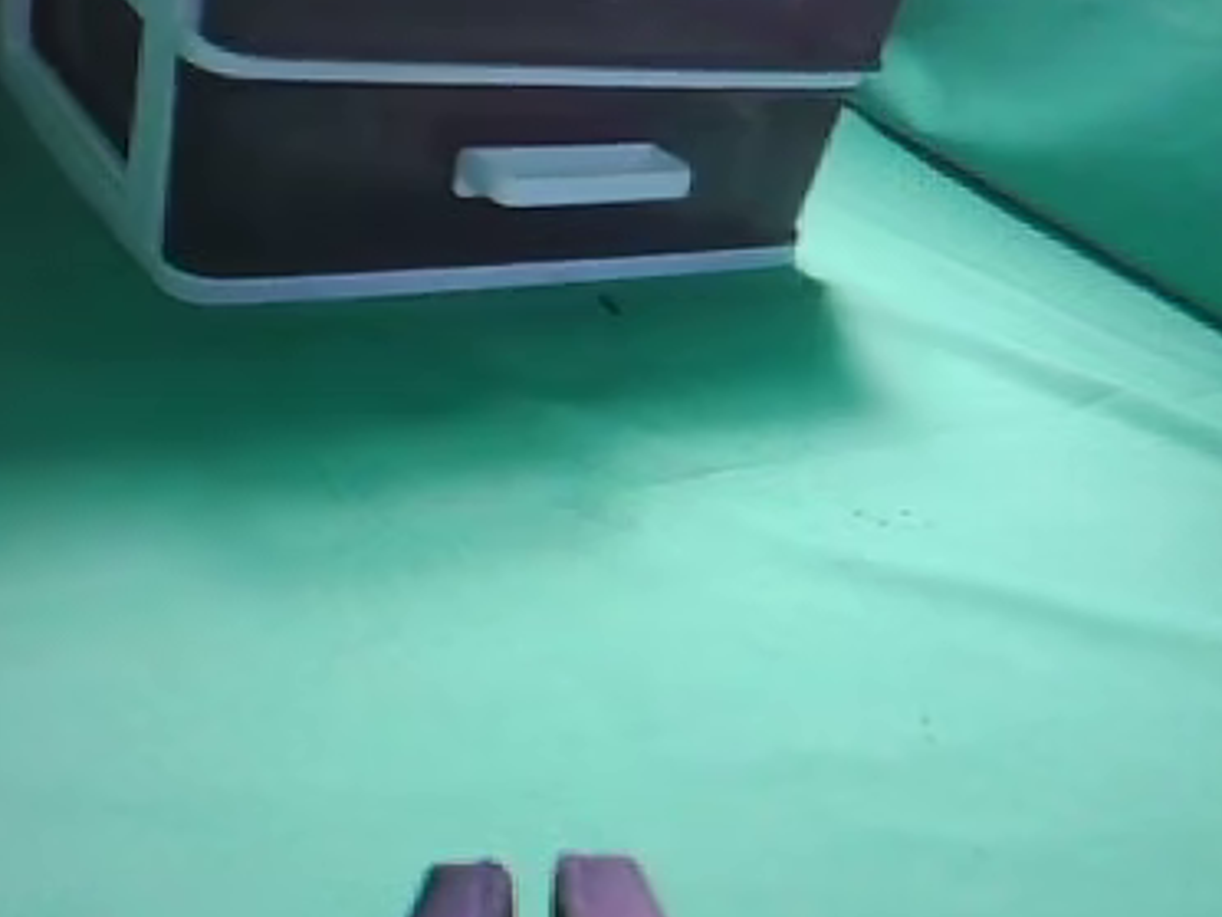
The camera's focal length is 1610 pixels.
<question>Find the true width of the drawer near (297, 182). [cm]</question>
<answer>7.9</answer>
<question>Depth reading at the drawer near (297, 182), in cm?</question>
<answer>62.8</answer>
